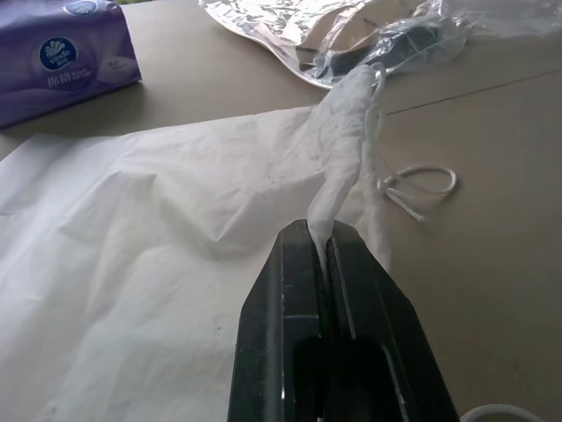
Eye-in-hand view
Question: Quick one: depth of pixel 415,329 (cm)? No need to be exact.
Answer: 6 cm

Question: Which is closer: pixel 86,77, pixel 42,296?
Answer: pixel 42,296

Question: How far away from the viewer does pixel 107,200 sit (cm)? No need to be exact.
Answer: 16 cm

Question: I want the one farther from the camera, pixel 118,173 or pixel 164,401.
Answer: pixel 118,173

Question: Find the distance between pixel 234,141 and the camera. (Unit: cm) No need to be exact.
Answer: 18 cm

